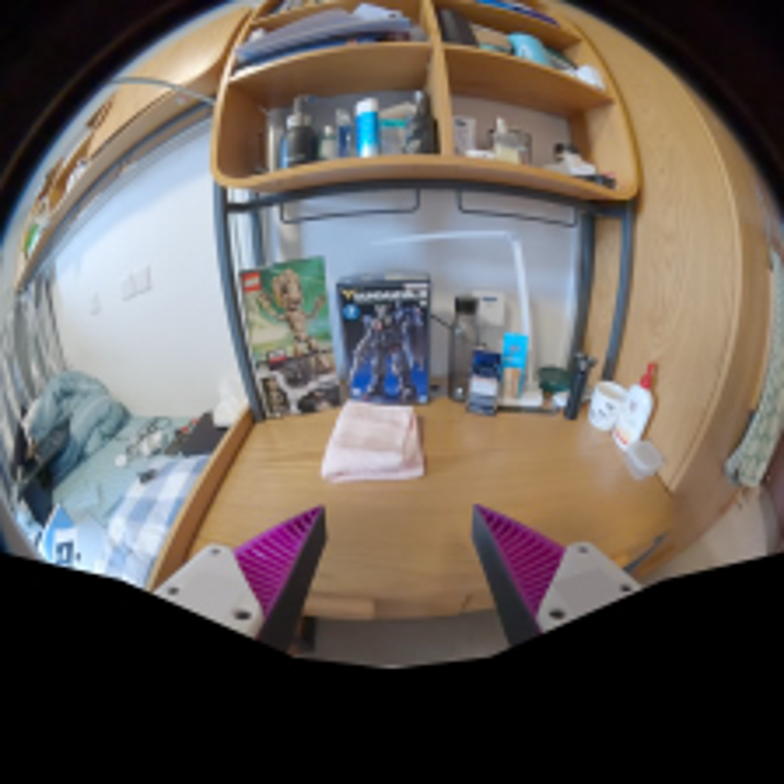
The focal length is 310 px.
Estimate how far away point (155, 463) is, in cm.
65.0
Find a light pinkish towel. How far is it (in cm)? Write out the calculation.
Pixel: (369, 442)
Endpoints: (330, 442), (418, 442)
Span in the image = 418 − 330 = 88 px
Actual span ≈ 16.8 cm
Depth = focal length × actual span ÷ span in the image = 310 × 16.8 ÷ 88 = 59.2 cm
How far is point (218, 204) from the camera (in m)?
0.46
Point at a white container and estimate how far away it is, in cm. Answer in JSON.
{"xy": [638, 407], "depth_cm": 48.9}
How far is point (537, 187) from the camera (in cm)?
49.5
